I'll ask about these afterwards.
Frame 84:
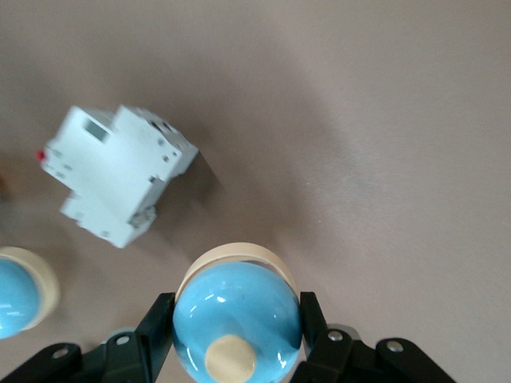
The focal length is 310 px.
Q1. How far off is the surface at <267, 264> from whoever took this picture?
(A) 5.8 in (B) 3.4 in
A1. (A) 5.8 in

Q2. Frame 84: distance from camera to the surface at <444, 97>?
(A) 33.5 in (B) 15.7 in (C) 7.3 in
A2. (C) 7.3 in

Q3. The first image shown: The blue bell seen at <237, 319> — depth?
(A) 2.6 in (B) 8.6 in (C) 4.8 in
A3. (C) 4.8 in

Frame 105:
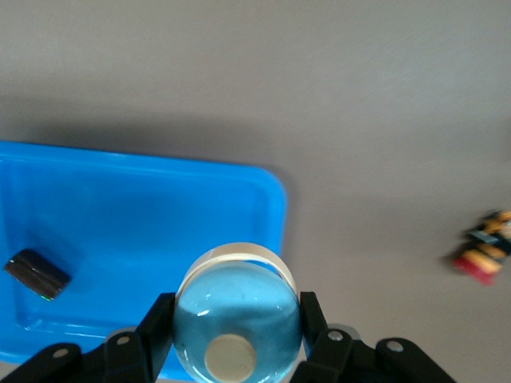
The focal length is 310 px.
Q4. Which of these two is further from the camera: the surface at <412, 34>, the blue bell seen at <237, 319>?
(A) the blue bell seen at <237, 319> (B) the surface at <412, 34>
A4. (B) the surface at <412, 34>

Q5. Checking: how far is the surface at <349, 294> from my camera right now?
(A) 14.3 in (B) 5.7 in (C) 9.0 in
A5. (A) 14.3 in

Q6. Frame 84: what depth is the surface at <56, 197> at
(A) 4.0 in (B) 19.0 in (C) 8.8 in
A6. (C) 8.8 in

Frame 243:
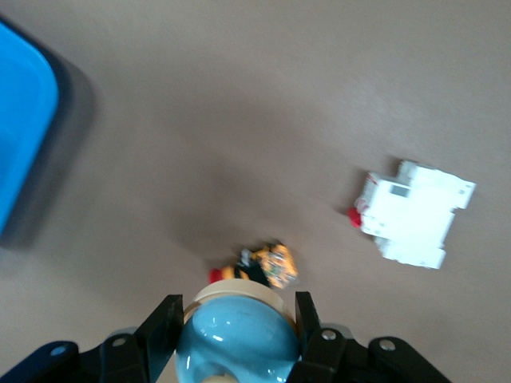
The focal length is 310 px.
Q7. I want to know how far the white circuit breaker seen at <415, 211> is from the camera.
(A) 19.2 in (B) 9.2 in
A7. (B) 9.2 in

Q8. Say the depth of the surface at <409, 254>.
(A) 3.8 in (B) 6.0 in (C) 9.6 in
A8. (C) 9.6 in

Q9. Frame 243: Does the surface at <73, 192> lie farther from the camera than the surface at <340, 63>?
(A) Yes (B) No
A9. (A) Yes

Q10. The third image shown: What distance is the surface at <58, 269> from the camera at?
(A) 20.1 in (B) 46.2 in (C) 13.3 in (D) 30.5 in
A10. (C) 13.3 in

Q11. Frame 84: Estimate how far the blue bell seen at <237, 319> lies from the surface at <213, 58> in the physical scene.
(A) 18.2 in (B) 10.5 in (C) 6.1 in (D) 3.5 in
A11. (C) 6.1 in

